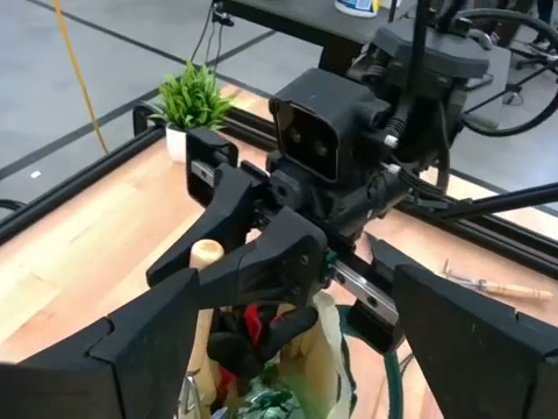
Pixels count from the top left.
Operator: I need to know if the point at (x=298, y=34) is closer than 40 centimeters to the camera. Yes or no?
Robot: No.
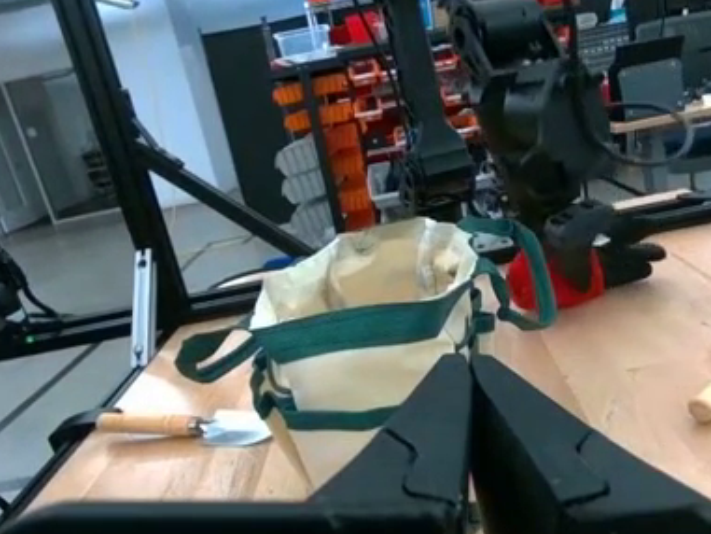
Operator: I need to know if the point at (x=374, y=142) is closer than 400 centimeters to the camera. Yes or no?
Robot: Yes.
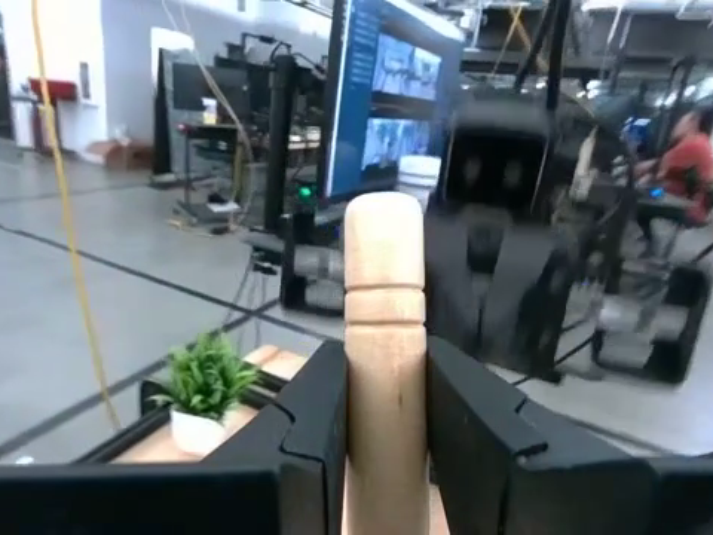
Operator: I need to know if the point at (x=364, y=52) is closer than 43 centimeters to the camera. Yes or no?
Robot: No.
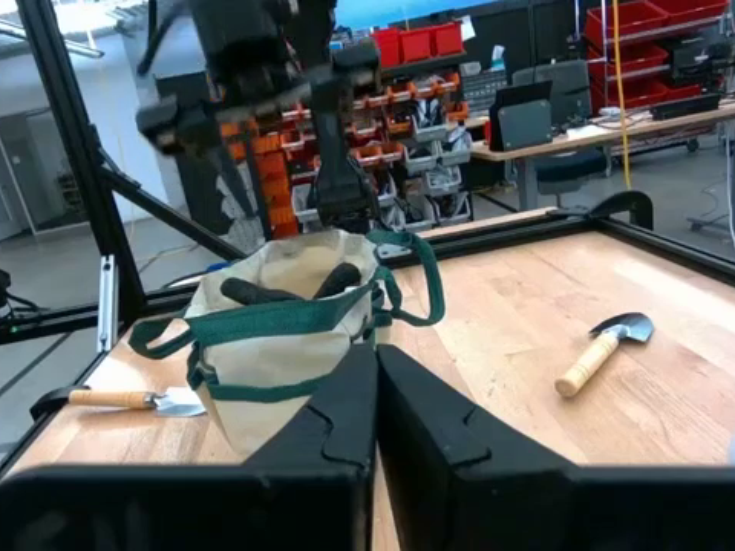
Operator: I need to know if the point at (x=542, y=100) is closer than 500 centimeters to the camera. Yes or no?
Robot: Yes.
